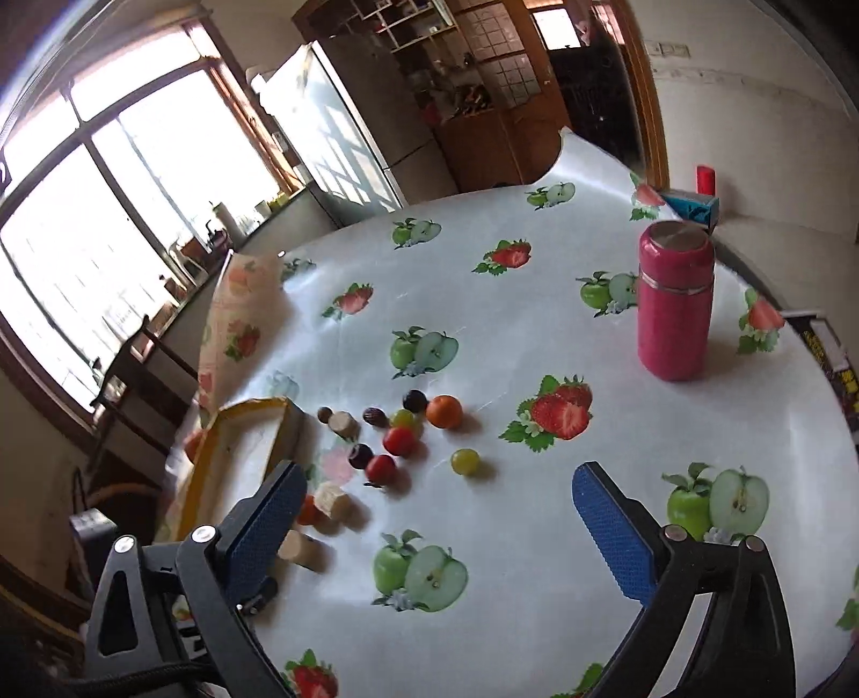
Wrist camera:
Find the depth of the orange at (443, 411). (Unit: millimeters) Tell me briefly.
The camera sees the orange at (443, 411) at a depth of 327 millimeters.
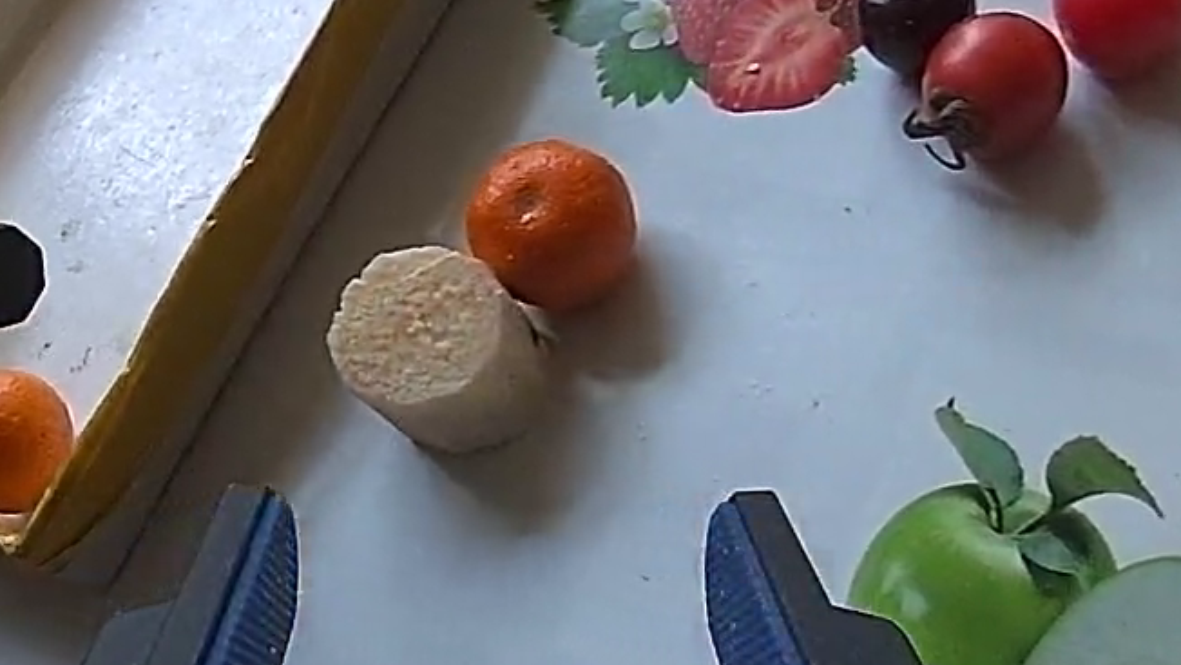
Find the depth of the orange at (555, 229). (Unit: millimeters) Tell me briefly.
The camera sees the orange at (555, 229) at a depth of 229 millimeters.
